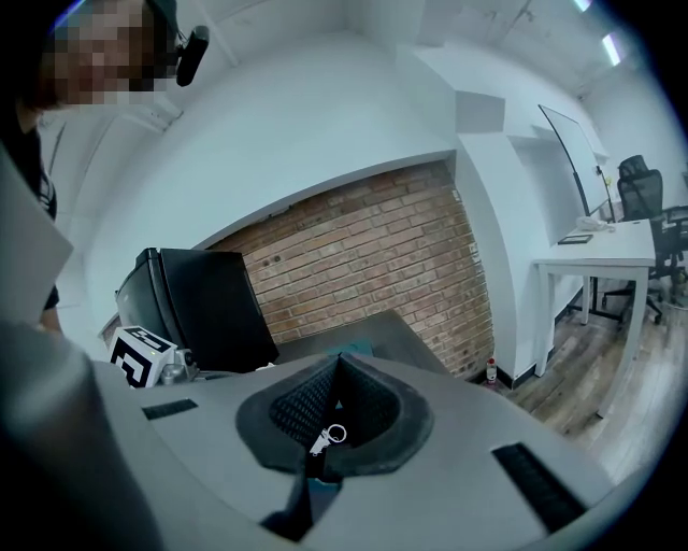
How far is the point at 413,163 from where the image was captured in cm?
69.7

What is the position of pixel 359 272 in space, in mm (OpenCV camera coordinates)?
(80, 5, 806)

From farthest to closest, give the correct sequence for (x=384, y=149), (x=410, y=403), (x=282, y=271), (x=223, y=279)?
1. (x=282, y=271)
2. (x=384, y=149)
3. (x=223, y=279)
4. (x=410, y=403)

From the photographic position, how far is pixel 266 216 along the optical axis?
0.82 m

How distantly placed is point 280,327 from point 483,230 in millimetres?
1212

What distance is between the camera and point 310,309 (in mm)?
824

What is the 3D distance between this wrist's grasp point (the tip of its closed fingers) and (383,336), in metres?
0.51

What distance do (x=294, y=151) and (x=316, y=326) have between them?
89.4 centimetres

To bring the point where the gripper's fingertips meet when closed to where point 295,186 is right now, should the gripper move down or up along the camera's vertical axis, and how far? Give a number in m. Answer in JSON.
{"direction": "up", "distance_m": 0.438}

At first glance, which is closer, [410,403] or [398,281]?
[410,403]

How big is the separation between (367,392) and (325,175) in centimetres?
77.3

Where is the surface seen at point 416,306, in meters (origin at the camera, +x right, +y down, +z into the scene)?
(0.381, 0.179, 0.796)

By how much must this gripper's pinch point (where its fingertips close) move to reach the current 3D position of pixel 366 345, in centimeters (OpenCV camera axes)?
(6.8, 14.7, 30.5)

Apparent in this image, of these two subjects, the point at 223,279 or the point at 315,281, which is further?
the point at 315,281

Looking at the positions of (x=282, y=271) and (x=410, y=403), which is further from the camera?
(x=282, y=271)

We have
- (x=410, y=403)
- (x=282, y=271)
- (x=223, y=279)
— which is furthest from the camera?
(x=282, y=271)

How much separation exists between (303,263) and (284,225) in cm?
23.0

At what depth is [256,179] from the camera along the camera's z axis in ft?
2.22

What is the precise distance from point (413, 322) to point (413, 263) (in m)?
0.31

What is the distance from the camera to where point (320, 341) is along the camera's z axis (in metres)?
0.70

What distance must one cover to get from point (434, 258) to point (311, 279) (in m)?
0.65

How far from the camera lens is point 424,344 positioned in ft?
1.37

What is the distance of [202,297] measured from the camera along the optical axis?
1.215 ft

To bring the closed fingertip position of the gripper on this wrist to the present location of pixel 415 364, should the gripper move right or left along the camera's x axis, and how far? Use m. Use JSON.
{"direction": "right", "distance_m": 0.186}

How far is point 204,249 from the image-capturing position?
0.79 m

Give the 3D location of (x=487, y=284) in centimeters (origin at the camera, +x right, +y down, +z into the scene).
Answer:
(83.3, 7.4, 75.7)

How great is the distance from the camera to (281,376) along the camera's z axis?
6.5 centimetres
